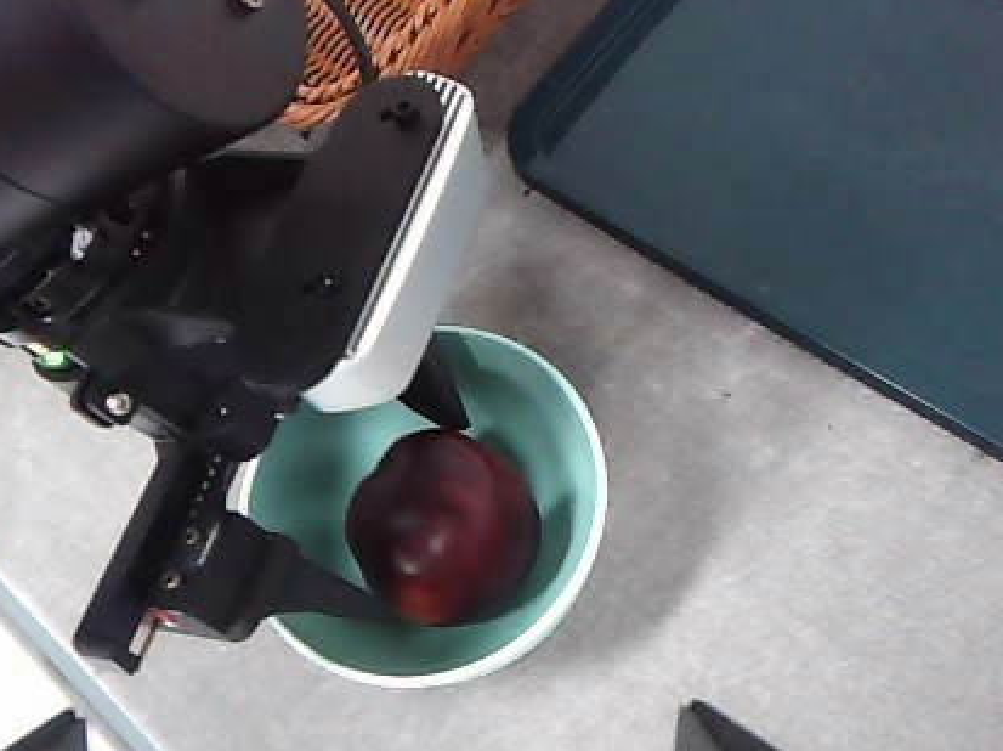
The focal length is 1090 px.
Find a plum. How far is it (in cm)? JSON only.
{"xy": [440, 526], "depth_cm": 32.5}
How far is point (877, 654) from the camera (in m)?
0.337
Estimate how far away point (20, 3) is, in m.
0.158
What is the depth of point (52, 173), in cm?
18.3
